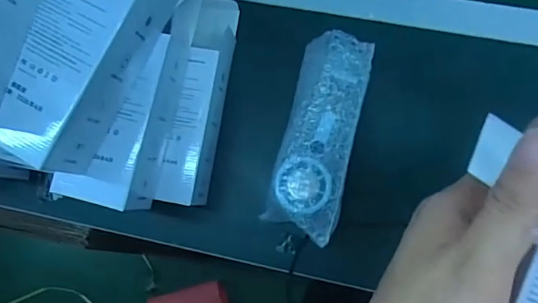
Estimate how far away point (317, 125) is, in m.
0.484
